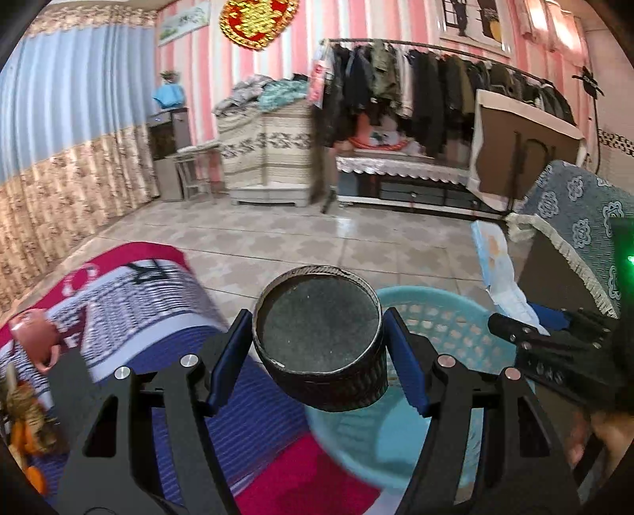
What's the z-distance of the turquoise basket at (x=447, y=317) from the camera? 29 cm
what depth is the round black box at (x=318, y=336) at 9 cm
How far from the camera would you say point (x=212, y=70) is? 181 cm
How far apart, point to point, are point (x=309, y=188) and the round black box at (x=318, y=336)? 183 cm
Determine the additional camera distance of point (x=172, y=65) over point (x=356, y=113). 24 cm
For this image, determine the depth of point (x=324, y=233). 153 cm
